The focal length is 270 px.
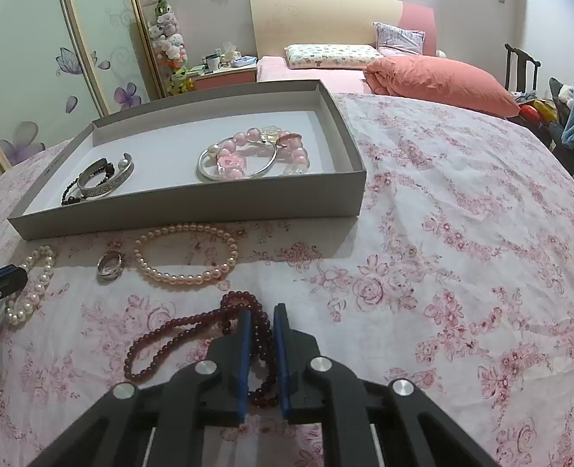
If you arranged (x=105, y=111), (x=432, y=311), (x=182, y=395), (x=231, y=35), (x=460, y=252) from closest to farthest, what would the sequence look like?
1. (x=182, y=395)
2. (x=432, y=311)
3. (x=460, y=252)
4. (x=105, y=111)
5. (x=231, y=35)

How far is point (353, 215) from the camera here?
0.551 ft

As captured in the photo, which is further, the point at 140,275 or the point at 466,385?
the point at 140,275

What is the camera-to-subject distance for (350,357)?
110 millimetres

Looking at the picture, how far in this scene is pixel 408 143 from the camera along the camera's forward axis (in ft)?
0.767

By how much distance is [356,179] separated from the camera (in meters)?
0.147

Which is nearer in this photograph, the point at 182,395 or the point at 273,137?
the point at 182,395

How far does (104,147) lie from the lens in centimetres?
28.5

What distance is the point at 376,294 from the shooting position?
13.1 centimetres

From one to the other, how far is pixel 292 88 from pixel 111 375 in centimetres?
32.4

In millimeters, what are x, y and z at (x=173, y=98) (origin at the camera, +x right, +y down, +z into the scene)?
(-139, -175, 287)

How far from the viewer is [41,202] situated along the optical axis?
20.4 centimetres

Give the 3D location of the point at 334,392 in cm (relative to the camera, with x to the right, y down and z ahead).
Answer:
(1.4, 4.4, 6.4)

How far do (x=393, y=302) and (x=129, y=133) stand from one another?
354 mm

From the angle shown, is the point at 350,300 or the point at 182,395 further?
the point at 350,300

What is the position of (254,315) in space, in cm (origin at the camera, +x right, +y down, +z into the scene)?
(-1.5, 3.9, 12.4)

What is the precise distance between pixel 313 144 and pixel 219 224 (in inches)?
4.60

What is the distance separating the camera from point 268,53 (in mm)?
1708

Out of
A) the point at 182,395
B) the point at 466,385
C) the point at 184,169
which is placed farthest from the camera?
the point at 184,169

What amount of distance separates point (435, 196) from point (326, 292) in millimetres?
121

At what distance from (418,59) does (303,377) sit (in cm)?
134.4

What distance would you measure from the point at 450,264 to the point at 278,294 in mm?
105

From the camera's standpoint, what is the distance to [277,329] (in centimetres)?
10.0
